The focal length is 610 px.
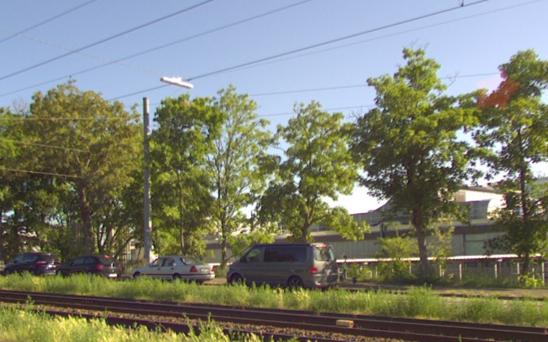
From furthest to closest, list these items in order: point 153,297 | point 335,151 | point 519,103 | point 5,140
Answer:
point 5,140
point 335,151
point 519,103
point 153,297

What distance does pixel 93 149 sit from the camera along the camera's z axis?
128 feet

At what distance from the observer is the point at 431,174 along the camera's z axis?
26.0 meters

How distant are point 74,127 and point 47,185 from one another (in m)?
16.3

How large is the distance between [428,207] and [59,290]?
15.9 meters

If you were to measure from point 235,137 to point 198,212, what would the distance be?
6.51 meters

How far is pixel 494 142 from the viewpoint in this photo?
2946 centimetres

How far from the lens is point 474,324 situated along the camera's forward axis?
38.7 ft

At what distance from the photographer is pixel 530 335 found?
1054 centimetres

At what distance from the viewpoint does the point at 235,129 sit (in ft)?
134

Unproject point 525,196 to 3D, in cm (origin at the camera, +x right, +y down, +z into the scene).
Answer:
(1058, 115, 2691)

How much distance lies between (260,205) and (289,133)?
14.4 ft

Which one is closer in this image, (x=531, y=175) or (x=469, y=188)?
(x=469, y=188)

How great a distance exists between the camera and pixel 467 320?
1237cm

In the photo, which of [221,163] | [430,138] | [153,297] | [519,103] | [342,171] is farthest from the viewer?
[221,163]

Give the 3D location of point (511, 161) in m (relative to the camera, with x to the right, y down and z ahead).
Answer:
(10.08, -0.31, 27.35)

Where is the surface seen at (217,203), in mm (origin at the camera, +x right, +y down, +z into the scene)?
(-4019, 2216, 42582)

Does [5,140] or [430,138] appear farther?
[5,140]

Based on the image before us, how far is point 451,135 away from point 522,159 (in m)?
5.61

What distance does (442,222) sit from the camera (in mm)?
29476

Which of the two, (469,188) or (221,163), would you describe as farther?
(221,163)

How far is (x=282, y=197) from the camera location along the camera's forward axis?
34.2 metres

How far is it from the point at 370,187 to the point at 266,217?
9.01 meters
